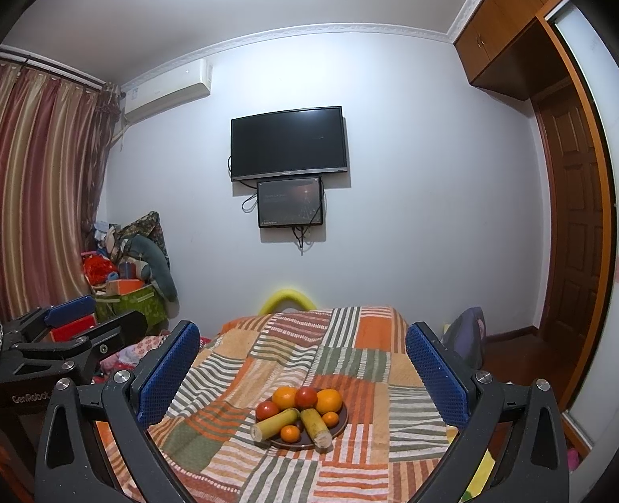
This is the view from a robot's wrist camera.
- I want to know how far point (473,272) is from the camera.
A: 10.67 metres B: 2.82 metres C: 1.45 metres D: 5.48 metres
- C
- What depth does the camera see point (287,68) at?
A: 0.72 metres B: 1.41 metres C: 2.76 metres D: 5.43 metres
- B
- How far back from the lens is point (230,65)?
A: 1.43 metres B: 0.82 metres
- A
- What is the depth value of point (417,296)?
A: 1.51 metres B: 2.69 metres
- A
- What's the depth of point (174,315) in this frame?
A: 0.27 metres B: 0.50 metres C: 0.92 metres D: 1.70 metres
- D
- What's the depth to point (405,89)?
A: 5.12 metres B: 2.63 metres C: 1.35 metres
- C
